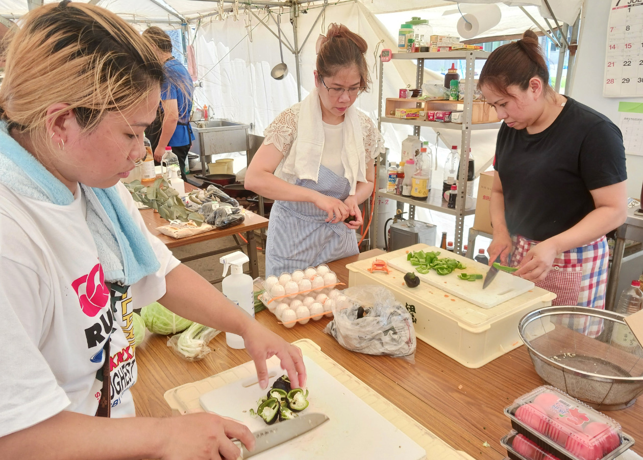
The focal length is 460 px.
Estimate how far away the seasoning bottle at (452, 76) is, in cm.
377.1
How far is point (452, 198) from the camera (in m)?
3.711
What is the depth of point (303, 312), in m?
1.656
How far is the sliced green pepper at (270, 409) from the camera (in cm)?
113.6
